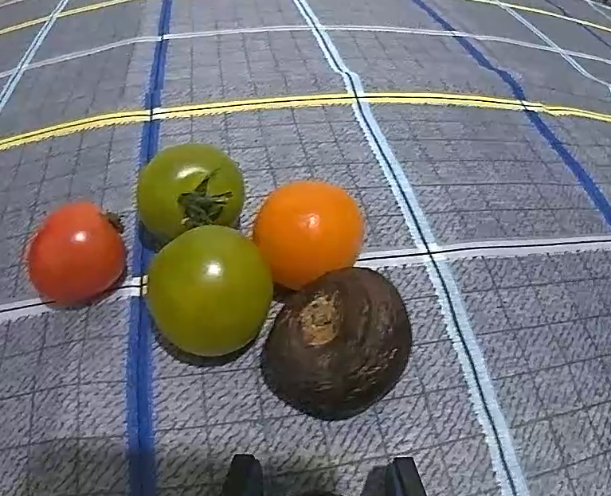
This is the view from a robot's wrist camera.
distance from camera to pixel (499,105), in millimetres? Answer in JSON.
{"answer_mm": 262}

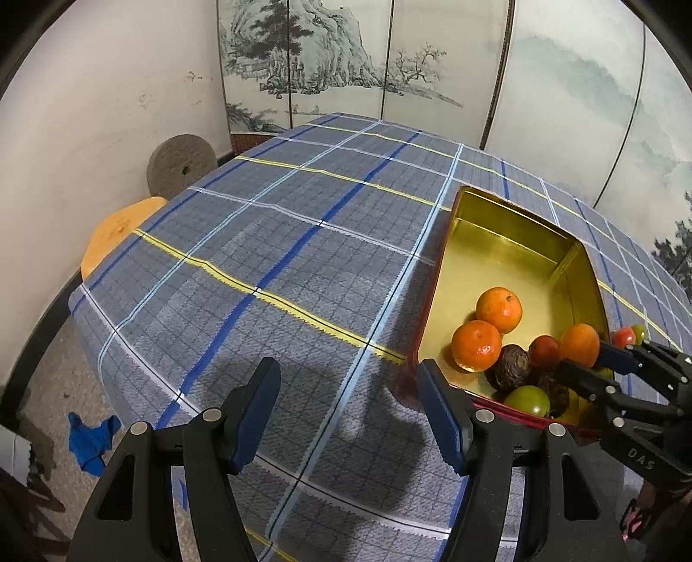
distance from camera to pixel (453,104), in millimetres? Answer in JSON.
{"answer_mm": 713}

